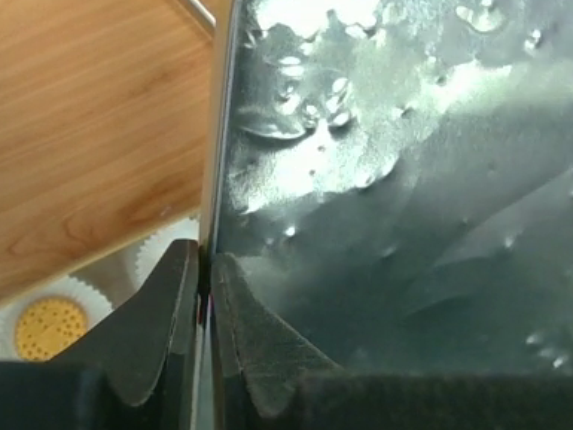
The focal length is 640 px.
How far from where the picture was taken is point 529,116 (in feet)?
0.590

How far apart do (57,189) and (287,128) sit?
12.71 inches

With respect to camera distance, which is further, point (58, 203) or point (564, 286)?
point (58, 203)

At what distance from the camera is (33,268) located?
1.412ft

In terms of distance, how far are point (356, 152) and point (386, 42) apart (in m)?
0.028

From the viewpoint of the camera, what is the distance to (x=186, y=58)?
0.474 meters

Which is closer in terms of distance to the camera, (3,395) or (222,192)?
(3,395)

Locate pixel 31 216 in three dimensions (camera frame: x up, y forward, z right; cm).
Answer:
(-0.1, 43.1, -17.8)

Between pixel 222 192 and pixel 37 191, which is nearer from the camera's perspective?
pixel 222 192

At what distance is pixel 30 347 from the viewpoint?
411 mm

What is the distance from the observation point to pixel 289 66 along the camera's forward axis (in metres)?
0.153

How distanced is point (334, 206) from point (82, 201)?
0.316 meters

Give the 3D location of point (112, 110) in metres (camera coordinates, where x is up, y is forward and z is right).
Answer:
(0.076, 0.452, -0.127)

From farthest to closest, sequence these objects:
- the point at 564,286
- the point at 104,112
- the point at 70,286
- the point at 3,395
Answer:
1. the point at 104,112
2. the point at 70,286
3. the point at 564,286
4. the point at 3,395

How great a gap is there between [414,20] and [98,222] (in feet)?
1.101

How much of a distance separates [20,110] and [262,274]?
330mm

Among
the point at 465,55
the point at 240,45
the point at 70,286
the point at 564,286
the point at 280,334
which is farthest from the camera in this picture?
the point at 70,286

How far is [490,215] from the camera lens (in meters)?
0.186

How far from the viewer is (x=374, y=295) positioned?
0.181 metres

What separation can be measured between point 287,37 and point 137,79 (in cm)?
33.3

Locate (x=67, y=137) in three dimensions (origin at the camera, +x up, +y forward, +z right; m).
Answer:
(0.055, 0.440, -0.156)

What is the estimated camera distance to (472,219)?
0.604ft

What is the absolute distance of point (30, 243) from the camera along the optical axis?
16.92 inches
